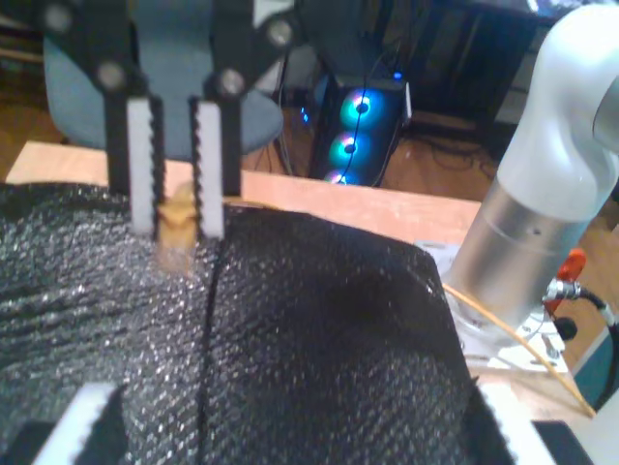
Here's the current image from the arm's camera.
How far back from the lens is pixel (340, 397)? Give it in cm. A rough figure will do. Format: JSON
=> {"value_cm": 41}
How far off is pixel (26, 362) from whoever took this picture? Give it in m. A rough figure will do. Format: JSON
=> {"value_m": 0.38}
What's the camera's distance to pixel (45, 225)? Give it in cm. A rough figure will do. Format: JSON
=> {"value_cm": 46}
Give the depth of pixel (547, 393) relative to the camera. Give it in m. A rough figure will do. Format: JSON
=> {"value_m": 0.56}
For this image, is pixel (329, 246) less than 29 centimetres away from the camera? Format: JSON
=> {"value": false}
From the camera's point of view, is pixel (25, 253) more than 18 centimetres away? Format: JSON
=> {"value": true}
